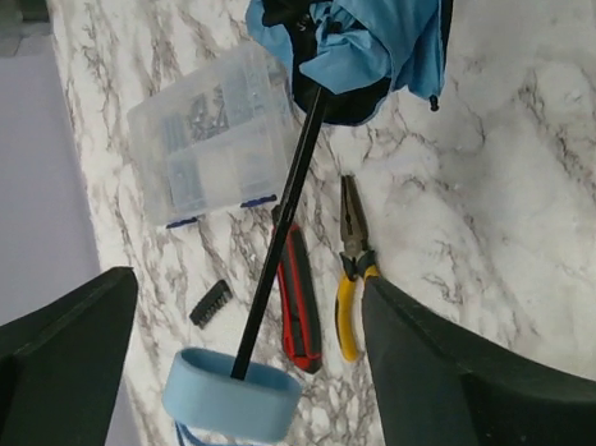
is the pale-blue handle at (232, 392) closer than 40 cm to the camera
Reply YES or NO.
YES.
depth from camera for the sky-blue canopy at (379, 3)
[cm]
19.0 cm.
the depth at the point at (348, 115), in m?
0.224 m.
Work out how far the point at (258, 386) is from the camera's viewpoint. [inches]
8.1 in.
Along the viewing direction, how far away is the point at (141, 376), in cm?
68.5 cm.
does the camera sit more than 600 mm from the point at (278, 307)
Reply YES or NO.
NO.
